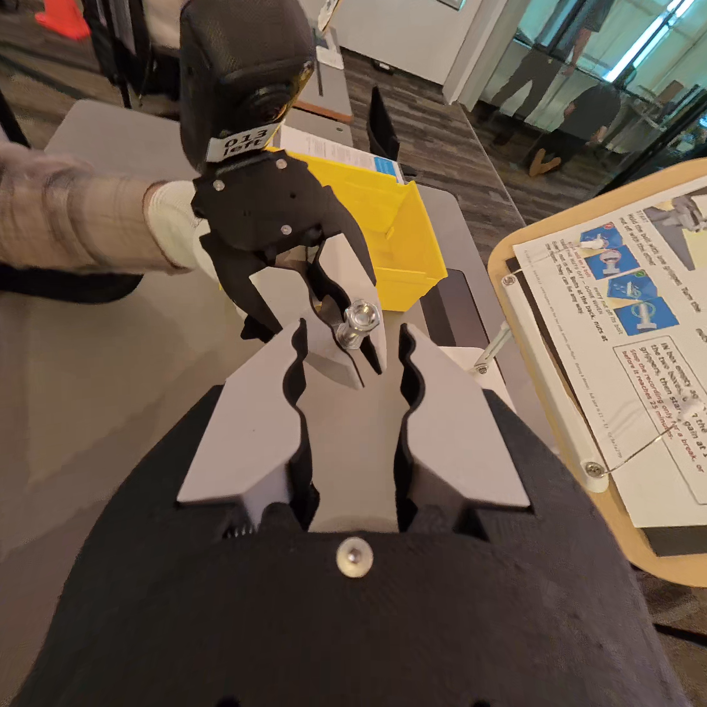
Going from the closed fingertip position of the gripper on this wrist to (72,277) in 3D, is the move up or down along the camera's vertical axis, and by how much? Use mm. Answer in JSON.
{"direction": "up", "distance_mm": 68}

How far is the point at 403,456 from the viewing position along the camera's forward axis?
0.242 feet

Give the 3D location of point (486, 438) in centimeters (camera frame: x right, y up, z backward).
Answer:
(3.4, -2.2, -7.6)

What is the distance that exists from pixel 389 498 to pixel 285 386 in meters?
0.30

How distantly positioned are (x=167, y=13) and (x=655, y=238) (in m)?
2.43

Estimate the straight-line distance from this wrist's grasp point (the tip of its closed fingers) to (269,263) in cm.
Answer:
6.8

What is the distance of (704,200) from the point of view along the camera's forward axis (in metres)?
0.27

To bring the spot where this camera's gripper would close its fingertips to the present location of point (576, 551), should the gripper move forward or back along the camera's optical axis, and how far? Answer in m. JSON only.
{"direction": "back", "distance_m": 0.098}

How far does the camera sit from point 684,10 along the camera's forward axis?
141.44 inches

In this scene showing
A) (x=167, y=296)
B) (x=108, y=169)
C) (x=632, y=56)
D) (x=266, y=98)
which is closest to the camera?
(x=266, y=98)

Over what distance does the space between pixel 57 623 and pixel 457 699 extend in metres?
0.06

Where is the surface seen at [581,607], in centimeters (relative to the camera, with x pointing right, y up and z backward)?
(3.6, -4.0, -4.7)

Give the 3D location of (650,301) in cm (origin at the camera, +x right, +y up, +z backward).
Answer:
(26.5, 4.7, -26.5)

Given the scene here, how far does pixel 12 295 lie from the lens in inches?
12.88

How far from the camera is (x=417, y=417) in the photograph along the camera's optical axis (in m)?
0.08

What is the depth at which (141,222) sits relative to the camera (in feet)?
0.80

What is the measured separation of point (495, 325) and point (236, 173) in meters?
0.51

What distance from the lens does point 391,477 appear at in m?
0.36

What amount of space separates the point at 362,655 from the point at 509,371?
53.2cm

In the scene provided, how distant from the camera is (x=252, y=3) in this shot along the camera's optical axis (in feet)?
0.31

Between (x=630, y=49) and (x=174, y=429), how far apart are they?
6.65 metres

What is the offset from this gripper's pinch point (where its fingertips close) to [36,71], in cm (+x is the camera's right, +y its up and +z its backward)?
(-214.1, 188.9, -185.1)

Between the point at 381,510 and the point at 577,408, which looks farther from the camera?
the point at 381,510

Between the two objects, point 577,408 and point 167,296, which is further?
point 167,296

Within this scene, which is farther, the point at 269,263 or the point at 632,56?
the point at 632,56

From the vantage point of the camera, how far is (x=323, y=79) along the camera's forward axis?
5.803ft

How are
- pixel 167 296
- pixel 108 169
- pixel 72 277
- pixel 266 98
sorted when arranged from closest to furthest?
pixel 266 98
pixel 72 277
pixel 167 296
pixel 108 169
